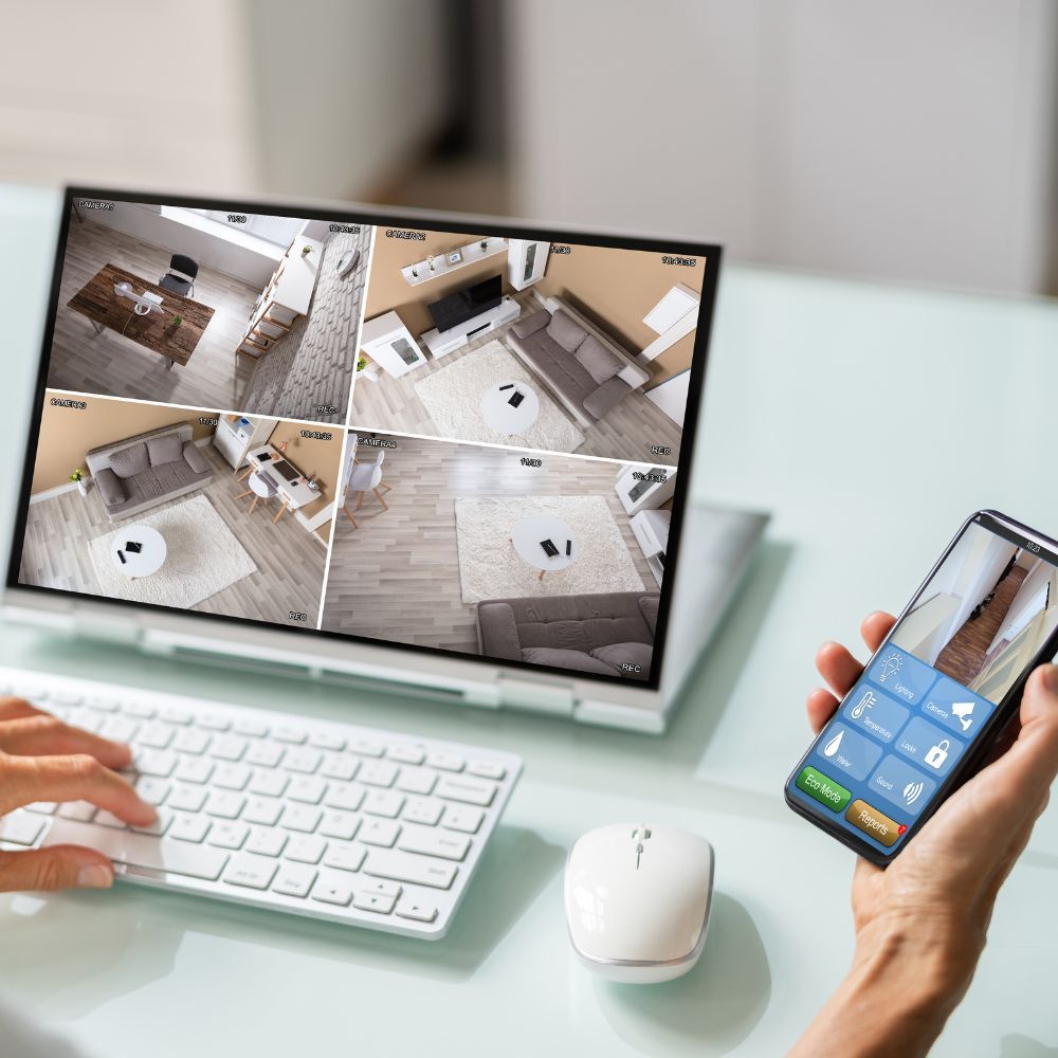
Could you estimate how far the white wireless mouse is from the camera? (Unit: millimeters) Depth: 771 mm.
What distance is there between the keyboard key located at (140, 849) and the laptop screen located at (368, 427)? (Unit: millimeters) Approximately 214 mm.
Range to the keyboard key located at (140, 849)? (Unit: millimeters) Somewhere near 823 mm.
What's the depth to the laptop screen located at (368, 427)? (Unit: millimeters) 863 mm, roughly.
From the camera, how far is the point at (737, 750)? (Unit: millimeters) I'd estimate 902 mm.
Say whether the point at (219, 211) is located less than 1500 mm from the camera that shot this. Yes
